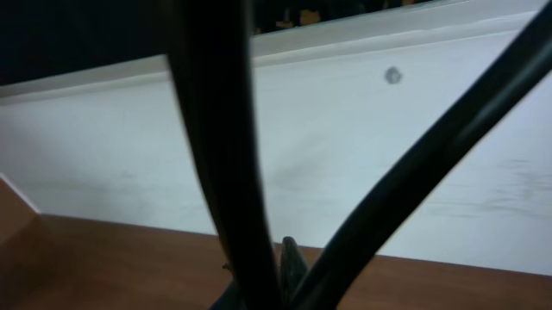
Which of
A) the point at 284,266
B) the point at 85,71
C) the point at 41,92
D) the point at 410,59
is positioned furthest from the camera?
the point at 41,92

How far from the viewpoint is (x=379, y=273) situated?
47.4 centimetres

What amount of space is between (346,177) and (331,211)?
0.269 ft

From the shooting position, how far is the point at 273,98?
38.2 cm

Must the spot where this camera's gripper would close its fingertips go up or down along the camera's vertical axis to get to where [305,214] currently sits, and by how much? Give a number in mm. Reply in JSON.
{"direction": "down", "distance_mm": 74}

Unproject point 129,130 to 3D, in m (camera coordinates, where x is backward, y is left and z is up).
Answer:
(-0.516, 0.266, 0.043)

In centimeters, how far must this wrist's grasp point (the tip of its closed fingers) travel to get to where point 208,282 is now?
50.9

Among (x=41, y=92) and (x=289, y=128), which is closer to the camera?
(x=289, y=128)

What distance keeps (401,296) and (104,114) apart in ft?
1.953

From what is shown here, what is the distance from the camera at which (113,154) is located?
1.892 feet

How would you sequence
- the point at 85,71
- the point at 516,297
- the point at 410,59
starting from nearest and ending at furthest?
the point at 410,59 → the point at 516,297 → the point at 85,71

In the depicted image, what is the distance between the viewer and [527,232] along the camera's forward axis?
38.0cm

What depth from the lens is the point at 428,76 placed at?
1.002ft

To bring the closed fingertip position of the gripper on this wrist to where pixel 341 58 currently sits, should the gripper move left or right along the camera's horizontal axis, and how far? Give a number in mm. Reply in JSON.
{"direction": "right", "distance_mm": 79}

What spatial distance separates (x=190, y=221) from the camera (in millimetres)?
636

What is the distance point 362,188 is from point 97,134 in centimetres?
51.2

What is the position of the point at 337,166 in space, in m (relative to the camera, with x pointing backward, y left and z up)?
(-0.416, -0.095, -0.019)

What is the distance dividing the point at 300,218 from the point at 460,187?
0.255 metres

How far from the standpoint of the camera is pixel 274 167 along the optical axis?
1.499 feet

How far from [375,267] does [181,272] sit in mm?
379

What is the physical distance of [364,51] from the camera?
313mm

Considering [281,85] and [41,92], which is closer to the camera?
[281,85]

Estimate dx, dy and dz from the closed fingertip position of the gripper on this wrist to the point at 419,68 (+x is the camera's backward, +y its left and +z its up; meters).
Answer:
(-0.209, -0.159, 0.128)

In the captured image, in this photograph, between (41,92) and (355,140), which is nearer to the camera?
(355,140)

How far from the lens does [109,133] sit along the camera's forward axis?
21.26 inches

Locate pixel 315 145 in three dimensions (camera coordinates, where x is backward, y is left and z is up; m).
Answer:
(-0.406, -0.060, 0.013)

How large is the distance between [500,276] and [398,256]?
5.64 inches
